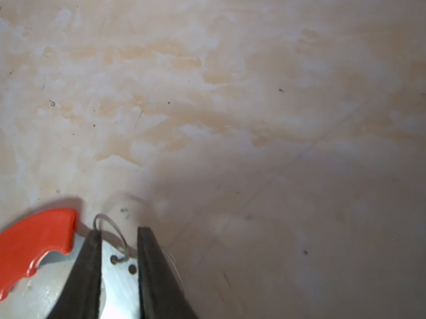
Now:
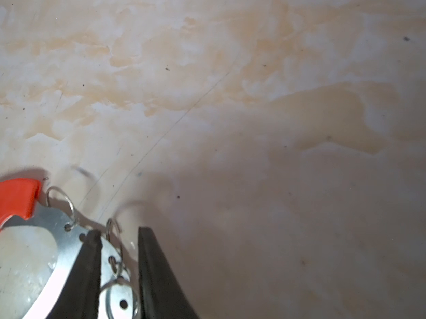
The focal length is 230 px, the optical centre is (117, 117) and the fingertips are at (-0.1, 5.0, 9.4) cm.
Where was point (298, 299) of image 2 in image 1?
out of view
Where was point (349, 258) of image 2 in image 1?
out of view
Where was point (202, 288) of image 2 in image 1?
out of view
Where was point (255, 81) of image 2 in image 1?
[409, 113]
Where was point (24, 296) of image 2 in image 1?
out of view
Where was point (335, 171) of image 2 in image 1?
out of view
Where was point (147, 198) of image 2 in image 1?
[261, 249]
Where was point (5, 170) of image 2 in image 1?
[72, 194]
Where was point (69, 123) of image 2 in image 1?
[151, 146]
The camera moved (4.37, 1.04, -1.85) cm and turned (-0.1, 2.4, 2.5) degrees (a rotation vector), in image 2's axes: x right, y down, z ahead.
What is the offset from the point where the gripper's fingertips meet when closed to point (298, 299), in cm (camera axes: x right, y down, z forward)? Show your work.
Same point in image 1: out of view, so can't triangulate
Depth by eye ≈ 9.3 cm
Right of the camera ≈ 7.3 cm
Down from the camera ≈ 6.9 cm
Offset = (right, down, depth) - fingertips = (7.3, 6.9, 9.3) - (-0.1, 5.0, 9.4) = (7.4, 1.9, -0.1) cm
Between the fingers? no
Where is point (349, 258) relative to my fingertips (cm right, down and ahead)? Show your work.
Same point in image 1: out of view, so can't triangulate
Depth by eye ≈ 9.1 cm
Right of the camera ≈ 9.2 cm
Down from the camera ≈ 5.2 cm
Offset = (right, down, depth) - fingertips = (9.2, 5.2, 9.1) - (-0.1, 5.0, 9.4) = (9.3, 0.2, -0.3) cm
Between the fingers? no
